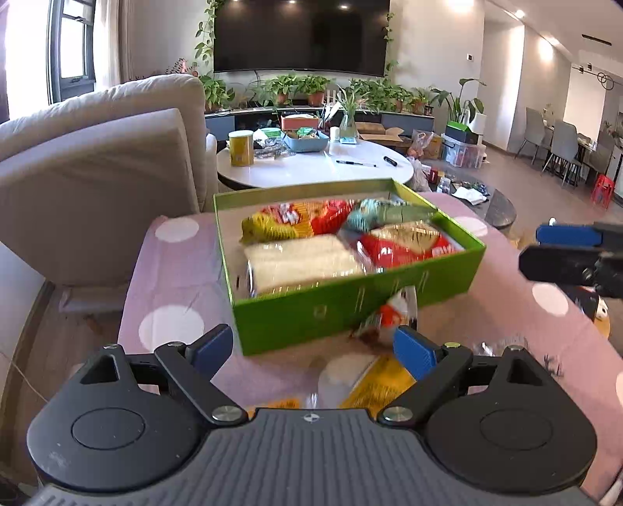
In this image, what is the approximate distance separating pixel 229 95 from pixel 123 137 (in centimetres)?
203.9

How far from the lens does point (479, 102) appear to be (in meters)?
2.619

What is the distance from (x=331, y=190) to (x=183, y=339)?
278mm

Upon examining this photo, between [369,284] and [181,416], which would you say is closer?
[181,416]

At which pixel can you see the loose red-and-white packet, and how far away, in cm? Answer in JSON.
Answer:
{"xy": [393, 311], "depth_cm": 24.2}

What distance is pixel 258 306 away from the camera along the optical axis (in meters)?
0.213

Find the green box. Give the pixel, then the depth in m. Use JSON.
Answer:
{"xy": [351, 308], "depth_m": 0.252}

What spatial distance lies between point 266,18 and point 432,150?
1935 mm

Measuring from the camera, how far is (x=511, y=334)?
265 millimetres

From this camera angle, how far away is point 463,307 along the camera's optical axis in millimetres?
301

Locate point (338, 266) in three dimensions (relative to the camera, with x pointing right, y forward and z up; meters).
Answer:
(0.025, 0.269, -0.005)

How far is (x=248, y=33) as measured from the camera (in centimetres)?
179.4

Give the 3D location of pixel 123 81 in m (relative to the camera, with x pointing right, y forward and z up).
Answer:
(-1.418, 1.555, 1.358)

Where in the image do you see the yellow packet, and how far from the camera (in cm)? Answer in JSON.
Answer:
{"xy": [374, 383], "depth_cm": 20.9}

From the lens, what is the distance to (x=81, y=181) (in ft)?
1.266

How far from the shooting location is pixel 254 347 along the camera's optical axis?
24.0cm

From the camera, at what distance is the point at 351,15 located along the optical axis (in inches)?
74.52

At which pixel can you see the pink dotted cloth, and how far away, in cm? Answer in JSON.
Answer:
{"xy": [175, 269], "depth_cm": 33.6}

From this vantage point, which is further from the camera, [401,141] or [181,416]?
[401,141]

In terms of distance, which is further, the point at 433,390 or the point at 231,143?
the point at 231,143

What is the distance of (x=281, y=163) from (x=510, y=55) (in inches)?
167.70
